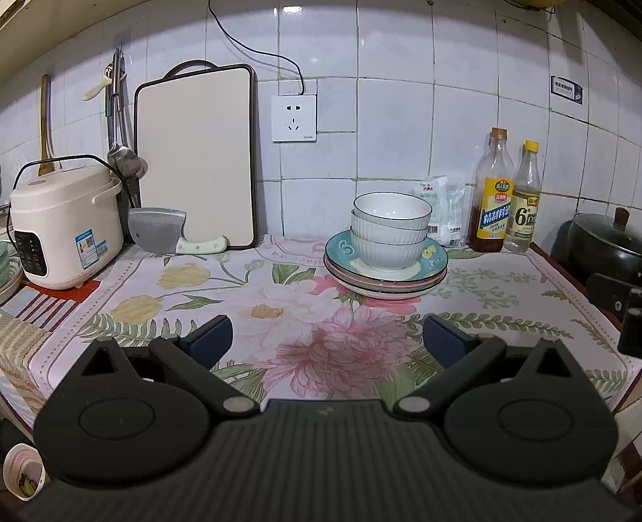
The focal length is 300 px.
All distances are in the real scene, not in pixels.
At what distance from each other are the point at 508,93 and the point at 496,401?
0.68 meters

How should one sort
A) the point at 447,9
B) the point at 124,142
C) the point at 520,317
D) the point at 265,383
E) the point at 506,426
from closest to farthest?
the point at 506,426 < the point at 265,383 < the point at 520,317 < the point at 447,9 < the point at 124,142

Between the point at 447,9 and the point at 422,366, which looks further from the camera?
the point at 447,9

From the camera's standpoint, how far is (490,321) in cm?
37.5

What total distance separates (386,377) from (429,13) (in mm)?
642

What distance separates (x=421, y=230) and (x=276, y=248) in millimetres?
294

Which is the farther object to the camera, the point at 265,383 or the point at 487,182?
the point at 487,182

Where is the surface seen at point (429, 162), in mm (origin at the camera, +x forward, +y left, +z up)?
(574, -212, 178)

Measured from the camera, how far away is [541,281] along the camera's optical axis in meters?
0.47

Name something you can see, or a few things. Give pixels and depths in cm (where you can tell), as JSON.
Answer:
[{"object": "flowered cloth", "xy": [281, 313], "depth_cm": 40.5}, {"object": "yellow cap", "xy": [531, 146], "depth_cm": 50.2}, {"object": "pale cutting board", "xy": [196, 157], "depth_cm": 54.1}, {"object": "white rice cooker", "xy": [64, 224]}, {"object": "wall socket", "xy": [294, 117], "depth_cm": 54.0}, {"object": "bench", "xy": [24, 305]}]

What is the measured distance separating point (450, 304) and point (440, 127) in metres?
0.35

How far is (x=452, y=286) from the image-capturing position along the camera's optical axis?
46.5 cm

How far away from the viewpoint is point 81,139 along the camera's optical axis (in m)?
0.55

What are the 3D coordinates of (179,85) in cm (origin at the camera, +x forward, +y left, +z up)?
(49.6, 29.6, 33.4)

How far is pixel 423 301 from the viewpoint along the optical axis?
427 mm

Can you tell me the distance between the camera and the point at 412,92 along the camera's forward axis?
1.696 ft

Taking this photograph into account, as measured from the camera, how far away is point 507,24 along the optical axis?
424 millimetres

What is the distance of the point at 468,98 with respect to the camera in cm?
51.1
